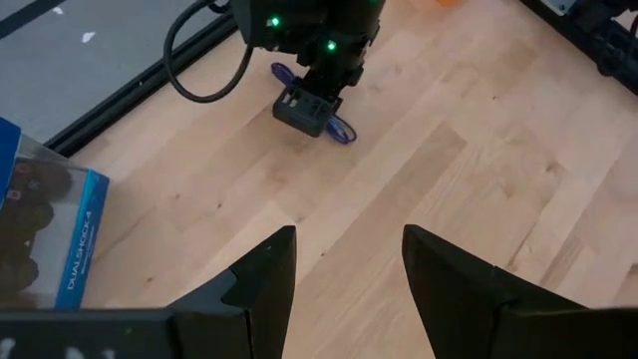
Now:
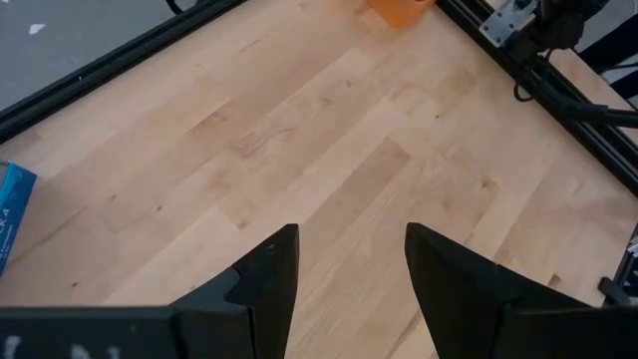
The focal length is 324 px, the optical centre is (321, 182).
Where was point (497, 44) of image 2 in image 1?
[561, 12]
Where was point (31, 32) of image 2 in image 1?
[84, 40]
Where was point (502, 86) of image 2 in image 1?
[567, 59]
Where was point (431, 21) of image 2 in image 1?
out of view
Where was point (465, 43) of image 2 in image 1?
[522, 14]
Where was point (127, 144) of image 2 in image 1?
[186, 144]
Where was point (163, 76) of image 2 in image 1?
[215, 75]
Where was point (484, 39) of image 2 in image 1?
[545, 8]
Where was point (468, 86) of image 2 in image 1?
[527, 62]
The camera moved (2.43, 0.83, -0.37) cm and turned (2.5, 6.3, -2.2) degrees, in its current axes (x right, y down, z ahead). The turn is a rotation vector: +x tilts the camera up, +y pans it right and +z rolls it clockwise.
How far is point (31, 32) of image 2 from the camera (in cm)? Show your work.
Same point in image 1: (84, 40)
Lens distortion: small
Without the rotation = (84, 40) rotated by (-2.5, -6.3, 2.2) degrees = (36, 34)
Parallax in x = 36 - 31 = 5 px, too small to triangulate
Estimated depth ≈ 122.4 cm
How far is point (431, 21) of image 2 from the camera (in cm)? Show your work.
Same point in image 1: out of view, so can't triangulate
Estimated depth ≈ 57.5 cm
